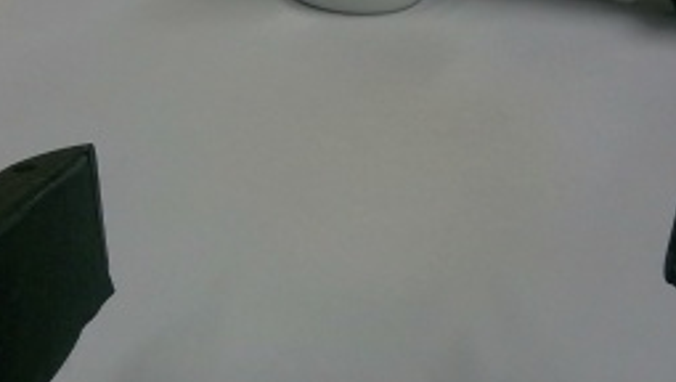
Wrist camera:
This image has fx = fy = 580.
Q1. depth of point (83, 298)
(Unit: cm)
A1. 8.6

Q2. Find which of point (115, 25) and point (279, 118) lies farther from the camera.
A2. point (115, 25)

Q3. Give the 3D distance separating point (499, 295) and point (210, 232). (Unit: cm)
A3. 11.5

